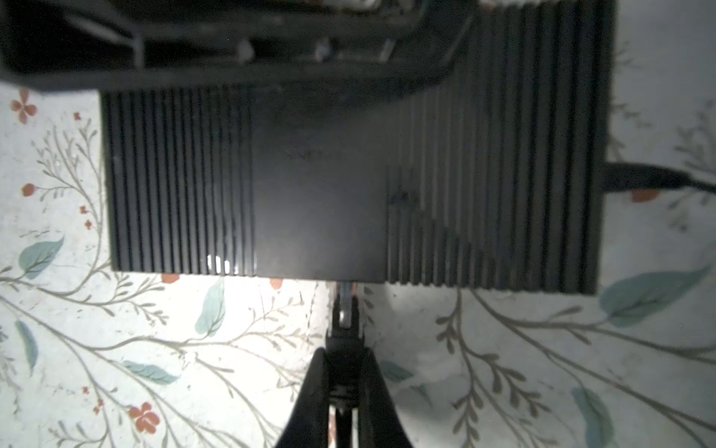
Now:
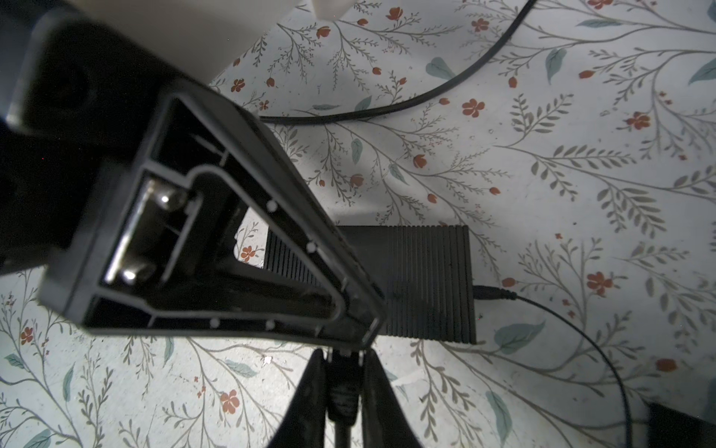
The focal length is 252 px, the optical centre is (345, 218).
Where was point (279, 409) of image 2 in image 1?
[222, 425]
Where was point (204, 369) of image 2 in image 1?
[94, 375]
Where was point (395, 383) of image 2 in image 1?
[409, 382]
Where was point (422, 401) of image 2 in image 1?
[456, 407]
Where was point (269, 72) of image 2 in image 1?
out of view
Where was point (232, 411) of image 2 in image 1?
[151, 430]
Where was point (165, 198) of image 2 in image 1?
out of view
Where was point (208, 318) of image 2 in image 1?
moved
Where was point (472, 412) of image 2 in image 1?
[544, 419]
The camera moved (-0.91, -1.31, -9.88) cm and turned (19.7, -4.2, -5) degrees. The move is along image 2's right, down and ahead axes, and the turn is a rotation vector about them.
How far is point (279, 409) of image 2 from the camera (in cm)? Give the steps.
Match in image 1: (222, 425)
Lens distortion: small, but non-square pixels can throw off triangulation
Estimated depth ≈ 17.9 cm
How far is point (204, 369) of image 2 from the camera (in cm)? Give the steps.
Match in image 1: (94, 375)
Lens distortion: small, but non-square pixels can throw off triangulation
Estimated depth ≈ 19.9 cm
